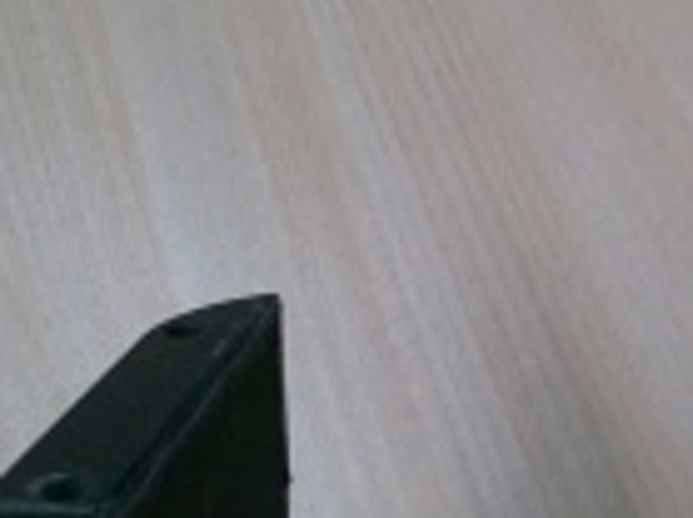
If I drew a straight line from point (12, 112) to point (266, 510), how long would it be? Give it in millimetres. It's about 123 millimetres.
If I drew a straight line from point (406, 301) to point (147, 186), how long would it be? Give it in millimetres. It's about 50 millimetres.
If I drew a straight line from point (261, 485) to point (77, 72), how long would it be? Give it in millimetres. It's about 121 millimetres.
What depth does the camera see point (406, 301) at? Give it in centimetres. About 15.8 centimetres from the camera.
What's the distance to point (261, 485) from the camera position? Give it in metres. It's roughly 0.094 metres from the lens.
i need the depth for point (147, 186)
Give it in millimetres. The depth is 182 millimetres.
